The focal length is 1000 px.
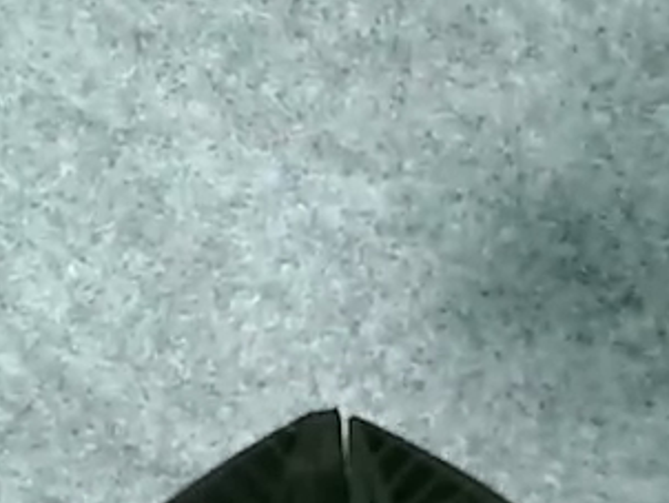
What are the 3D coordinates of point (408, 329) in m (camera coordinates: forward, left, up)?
(0.158, -0.012, -0.012)

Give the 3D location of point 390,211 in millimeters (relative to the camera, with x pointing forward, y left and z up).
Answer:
(154, -9, 6)

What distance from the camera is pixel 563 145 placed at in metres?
0.15

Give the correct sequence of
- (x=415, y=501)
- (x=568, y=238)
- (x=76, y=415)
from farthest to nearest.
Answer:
(x=76, y=415)
(x=568, y=238)
(x=415, y=501)

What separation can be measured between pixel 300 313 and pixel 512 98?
0.05 meters

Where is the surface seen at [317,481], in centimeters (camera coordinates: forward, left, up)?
(11.9, 0.2, -2.8)

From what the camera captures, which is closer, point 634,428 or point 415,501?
point 415,501

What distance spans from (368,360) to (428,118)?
40mm

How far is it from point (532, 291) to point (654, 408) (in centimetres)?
2.7

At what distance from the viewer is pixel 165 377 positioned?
0.548ft

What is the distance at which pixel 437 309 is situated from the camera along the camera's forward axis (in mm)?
156

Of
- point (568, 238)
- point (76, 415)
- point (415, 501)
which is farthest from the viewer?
point (76, 415)

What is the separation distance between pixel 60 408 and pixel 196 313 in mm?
30

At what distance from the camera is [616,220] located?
0.486 feet

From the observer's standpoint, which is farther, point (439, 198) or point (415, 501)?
point (439, 198)

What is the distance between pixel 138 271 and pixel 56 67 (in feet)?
0.11

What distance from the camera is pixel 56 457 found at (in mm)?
174

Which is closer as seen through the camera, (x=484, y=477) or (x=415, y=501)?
(x=415, y=501)

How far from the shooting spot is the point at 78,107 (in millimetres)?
160

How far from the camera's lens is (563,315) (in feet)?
0.50

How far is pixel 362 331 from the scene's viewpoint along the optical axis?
159 millimetres

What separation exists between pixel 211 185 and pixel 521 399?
60 millimetres

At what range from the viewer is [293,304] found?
6.31 inches
